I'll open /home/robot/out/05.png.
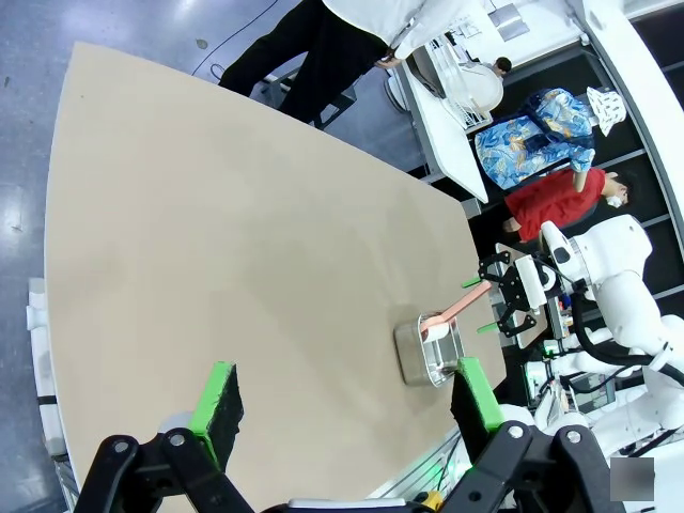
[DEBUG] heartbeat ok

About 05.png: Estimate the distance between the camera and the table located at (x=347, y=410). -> 50.4 cm
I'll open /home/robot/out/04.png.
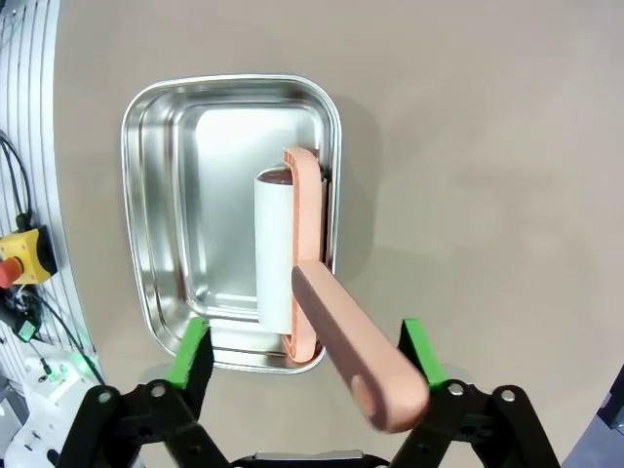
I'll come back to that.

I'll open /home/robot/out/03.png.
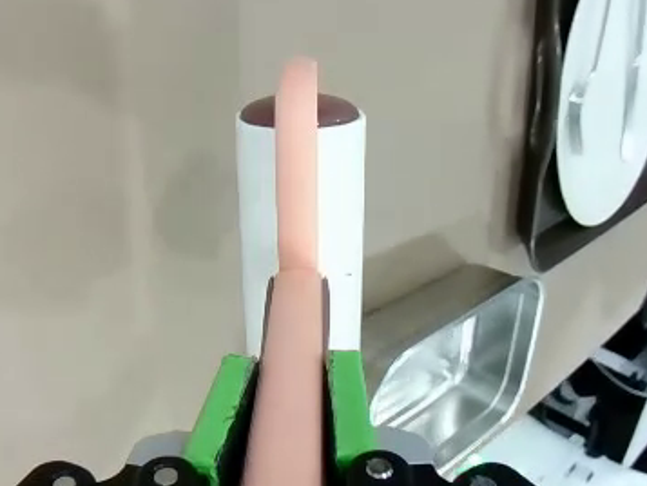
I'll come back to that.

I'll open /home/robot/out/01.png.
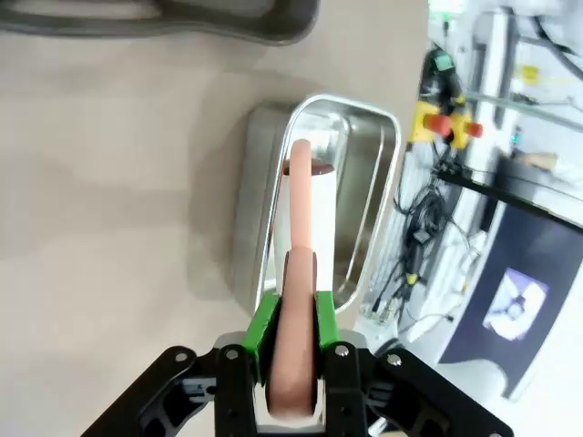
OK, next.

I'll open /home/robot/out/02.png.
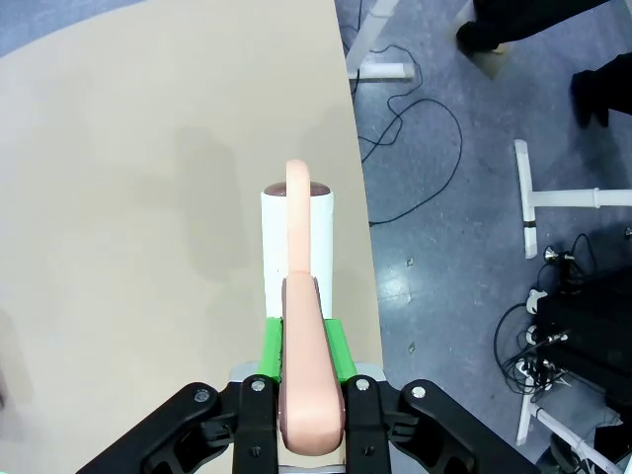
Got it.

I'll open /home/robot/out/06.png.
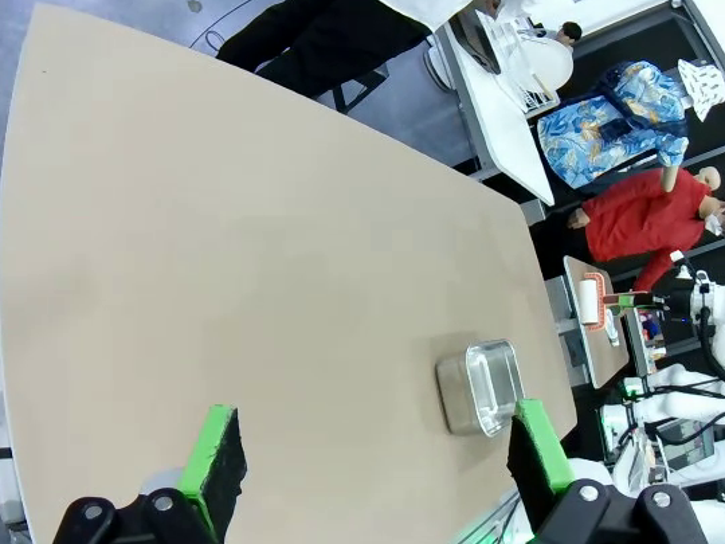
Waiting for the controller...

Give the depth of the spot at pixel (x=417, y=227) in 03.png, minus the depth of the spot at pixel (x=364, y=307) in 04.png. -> 14.8 cm
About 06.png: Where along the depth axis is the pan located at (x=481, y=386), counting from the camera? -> 65.6 cm
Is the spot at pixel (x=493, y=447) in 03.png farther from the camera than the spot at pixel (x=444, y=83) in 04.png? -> Yes
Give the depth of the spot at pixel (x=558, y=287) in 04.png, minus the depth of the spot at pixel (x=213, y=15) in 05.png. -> -150.4 cm
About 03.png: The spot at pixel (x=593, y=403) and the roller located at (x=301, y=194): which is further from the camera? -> The spot at pixel (x=593, y=403)
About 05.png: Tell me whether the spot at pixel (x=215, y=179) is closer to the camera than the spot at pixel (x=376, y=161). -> Yes
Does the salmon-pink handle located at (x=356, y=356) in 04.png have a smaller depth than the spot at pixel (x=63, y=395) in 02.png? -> Yes
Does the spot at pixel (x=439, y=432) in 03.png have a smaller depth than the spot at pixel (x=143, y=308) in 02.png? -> No
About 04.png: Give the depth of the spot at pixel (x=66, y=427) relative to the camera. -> 42.7 cm
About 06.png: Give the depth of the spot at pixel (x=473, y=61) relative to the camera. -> 142.8 cm
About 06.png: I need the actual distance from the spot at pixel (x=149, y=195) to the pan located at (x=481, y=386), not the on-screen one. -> 49.5 cm
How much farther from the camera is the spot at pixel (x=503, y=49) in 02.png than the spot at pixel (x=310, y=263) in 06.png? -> 67.8 cm
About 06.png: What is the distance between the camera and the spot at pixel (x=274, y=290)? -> 46.5 cm
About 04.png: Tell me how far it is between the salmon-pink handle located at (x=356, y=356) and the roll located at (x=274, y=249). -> 10.3 cm
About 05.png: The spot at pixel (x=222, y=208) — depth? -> 43.7 cm
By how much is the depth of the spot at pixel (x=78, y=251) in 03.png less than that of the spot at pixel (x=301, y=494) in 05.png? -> 13.7 cm
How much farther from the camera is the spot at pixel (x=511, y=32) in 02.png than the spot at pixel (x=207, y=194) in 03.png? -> 63.6 cm
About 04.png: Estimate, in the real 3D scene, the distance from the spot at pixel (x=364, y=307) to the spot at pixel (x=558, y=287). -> 17.1 cm
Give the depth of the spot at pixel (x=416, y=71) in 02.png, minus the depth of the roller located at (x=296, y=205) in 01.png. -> 98.6 cm
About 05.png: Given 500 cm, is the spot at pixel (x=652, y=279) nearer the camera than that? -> Yes
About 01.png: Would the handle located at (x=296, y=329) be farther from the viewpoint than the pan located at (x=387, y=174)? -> No
